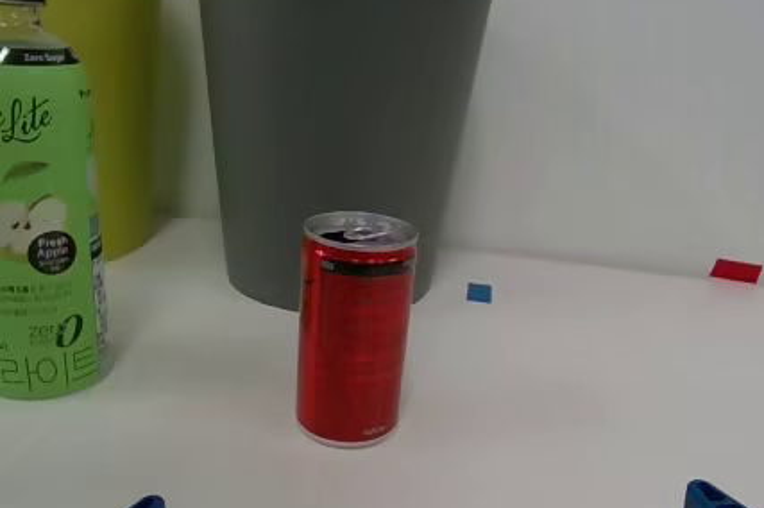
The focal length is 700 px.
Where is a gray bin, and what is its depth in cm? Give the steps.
Pixel: (339, 124)
Edges: (211, 118), (460, 144)
Span in the image = sqrt((460 - 211)**2 + (144 - 118)**2) = 250 px
Real span ~ 16.6 cm
Distance = focal length * real span / span in the image = 700 * 16.6 / 250 = 46.5 cm
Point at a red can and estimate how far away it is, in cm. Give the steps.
Pixel: (356, 328)
Edges: (343, 444), (362, 212)
Span in the image = sqrt((362 - 343)**2 + (444 - 212)**2) = 233 px
Real span ~ 11.3 cm
Distance = focal length * real span / span in the image = 700 * 11.3 / 233 = 33.9 cm
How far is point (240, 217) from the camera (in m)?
0.47
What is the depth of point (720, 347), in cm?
50.9
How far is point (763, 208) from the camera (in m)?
0.63
